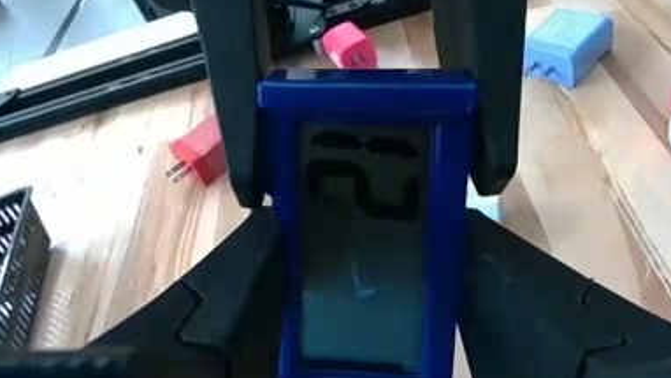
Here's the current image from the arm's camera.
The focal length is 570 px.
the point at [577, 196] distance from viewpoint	359 millimetres
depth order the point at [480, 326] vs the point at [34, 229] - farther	the point at [34, 229]
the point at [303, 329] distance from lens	105 millimetres
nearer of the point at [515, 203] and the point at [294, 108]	the point at [294, 108]
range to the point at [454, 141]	91 millimetres
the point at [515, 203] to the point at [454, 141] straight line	293 millimetres
